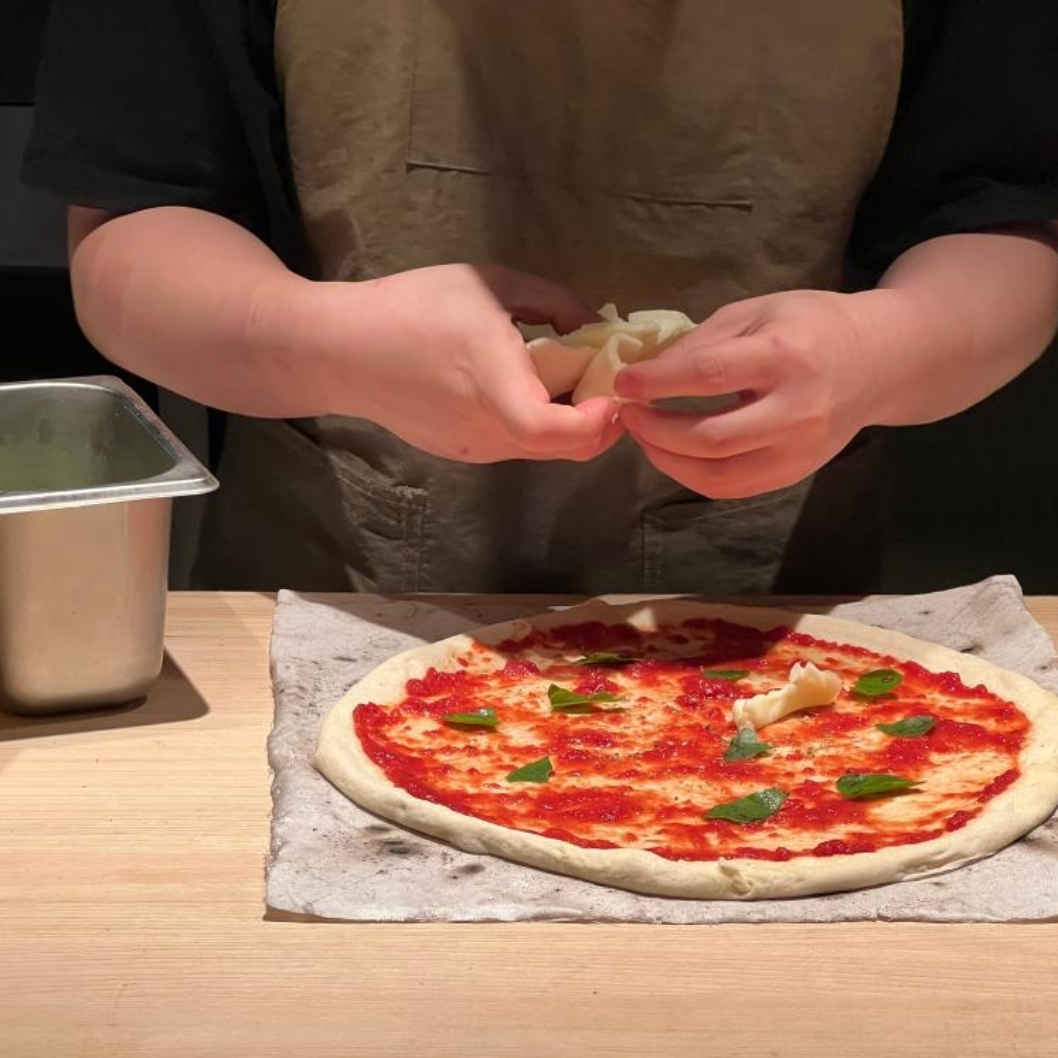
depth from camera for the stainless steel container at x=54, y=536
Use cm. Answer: 118.4 centimetres.
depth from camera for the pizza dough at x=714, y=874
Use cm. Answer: 109.1 centimetres.
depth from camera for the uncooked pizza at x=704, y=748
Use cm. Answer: 122.0 centimetres.
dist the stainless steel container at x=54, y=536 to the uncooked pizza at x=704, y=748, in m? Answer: 0.303 metres.
